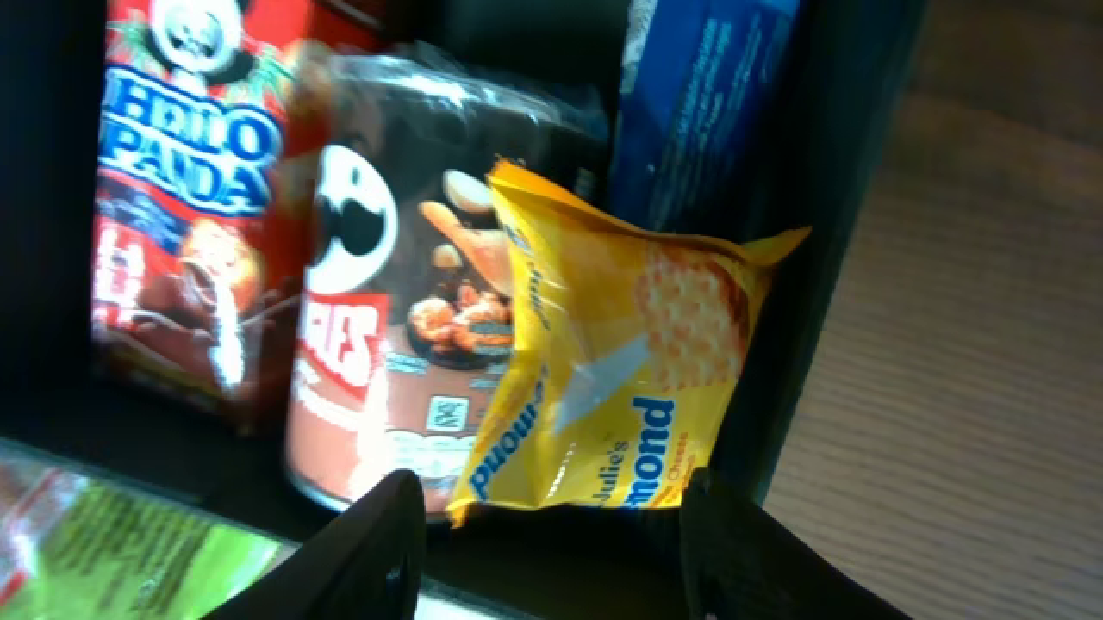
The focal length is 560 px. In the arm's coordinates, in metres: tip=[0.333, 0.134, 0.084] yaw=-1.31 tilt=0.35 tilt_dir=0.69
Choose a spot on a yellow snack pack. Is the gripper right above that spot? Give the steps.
Yellow snack pack: pixel (638, 300)
Where the gripper would land: (560, 468)
Offset right in the image: about 0.014 m
Offset up in the image: about 0.034 m
Image right, in the arm's axes = (cos(yaw), sin(yaw)) = (cos(-1.31), sin(-1.31)) = (0.258, -0.966)
Image up, in the arm's axes = (-sin(yaw), cos(yaw)) = (0.966, 0.258)
Move = offset right * image right + offset up * image up = 0.014 * (0.258, -0.966) + 0.034 * (0.966, 0.258) = (0.036, -0.005) m
New position = tip + move = (0.333, 0.134) + (0.036, -0.005) = (0.369, 0.129) m
Distance to move = sqrt(0.036^2 + (-0.005)^2) = 0.036 m
Lined up (within 0.02 m)? 0.036 >= 0.02, so no
